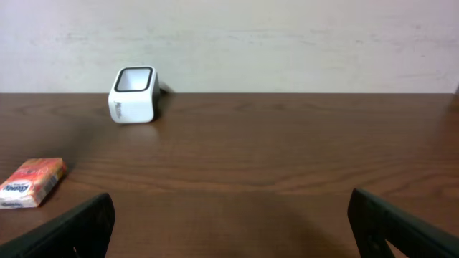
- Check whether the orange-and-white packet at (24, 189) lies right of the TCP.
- No.
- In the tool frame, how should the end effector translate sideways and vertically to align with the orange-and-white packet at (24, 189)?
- Left by 25.7 centimeters, down by 12.0 centimeters.
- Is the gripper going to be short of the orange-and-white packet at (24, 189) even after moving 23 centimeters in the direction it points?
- No.
